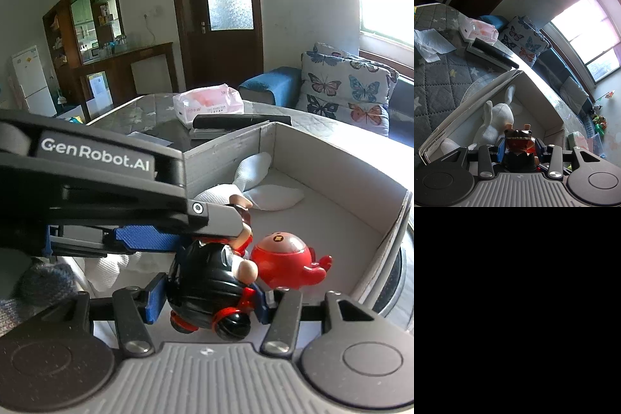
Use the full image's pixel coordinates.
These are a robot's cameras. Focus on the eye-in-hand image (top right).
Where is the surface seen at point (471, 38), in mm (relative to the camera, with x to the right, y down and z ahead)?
(-132, -188, 284)

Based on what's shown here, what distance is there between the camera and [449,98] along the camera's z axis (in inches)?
7.24

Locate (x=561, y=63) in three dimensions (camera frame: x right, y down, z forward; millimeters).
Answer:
(694, -657, 1727)

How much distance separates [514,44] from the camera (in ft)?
4.353

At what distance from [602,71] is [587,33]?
109.5cm

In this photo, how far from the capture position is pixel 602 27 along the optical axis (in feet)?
5.669

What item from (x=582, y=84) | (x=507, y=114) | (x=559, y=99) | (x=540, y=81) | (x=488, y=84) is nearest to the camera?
(x=488, y=84)

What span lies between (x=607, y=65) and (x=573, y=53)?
3.629 ft

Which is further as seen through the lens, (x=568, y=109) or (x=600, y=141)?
(x=600, y=141)

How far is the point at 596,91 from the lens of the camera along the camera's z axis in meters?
2.503

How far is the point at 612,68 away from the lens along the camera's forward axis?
90.01 inches

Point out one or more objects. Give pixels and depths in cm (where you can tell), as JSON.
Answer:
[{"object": "white knitted rabbit", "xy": [497, 121], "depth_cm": 18.1}, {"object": "black case", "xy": [494, 52], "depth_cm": 31.2}, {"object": "crumpled tissue", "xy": [427, 41]}, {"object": "quilted bench", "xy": [416, 89]}, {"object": "pink tissue pack", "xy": [481, 32], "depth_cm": 29.3}]

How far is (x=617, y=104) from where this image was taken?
182.1 centimetres

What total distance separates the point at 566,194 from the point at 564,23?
2771 millimetres

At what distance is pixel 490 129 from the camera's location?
16.3cm

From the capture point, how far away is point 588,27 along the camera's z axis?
6.085ft

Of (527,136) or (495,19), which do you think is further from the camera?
(495,19)

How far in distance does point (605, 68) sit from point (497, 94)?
3.248 m
